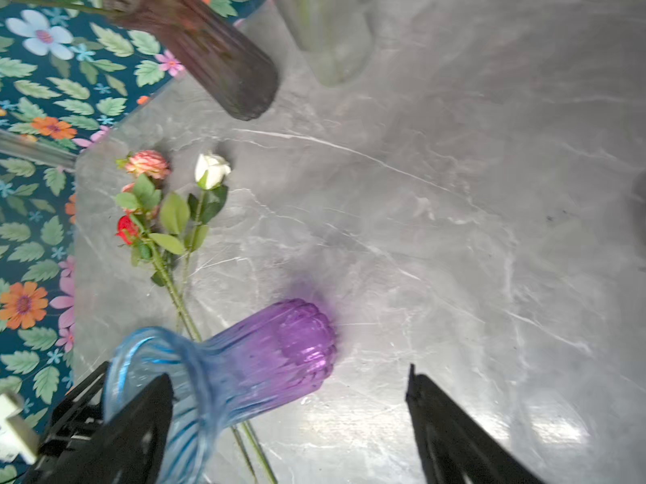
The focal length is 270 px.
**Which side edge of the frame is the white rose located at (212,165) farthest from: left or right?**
right

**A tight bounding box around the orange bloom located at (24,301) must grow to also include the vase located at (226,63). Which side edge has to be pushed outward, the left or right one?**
right

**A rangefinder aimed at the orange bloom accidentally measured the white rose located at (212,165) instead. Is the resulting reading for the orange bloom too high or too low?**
too low

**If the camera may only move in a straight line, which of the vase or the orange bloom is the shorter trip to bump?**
the vase

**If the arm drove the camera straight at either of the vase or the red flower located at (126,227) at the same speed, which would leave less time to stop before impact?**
the vase

